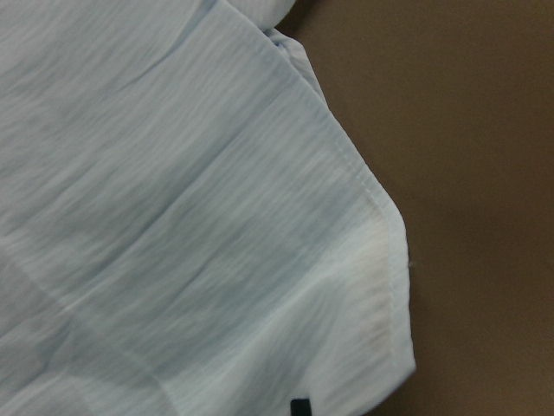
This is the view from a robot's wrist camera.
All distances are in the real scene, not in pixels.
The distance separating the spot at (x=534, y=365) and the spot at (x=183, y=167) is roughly 183 millimeters.
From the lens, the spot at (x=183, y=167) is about 194 millimeters away.
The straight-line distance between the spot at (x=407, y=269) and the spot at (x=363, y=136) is 64 millimeters.
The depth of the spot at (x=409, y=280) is 181 millimeters.
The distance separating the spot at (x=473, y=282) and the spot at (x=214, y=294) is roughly 118 millimeters.
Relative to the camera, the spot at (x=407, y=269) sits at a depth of 174 millimeters.
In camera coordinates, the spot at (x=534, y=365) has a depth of 175 millimeters.
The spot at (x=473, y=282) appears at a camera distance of 180 millimeters.
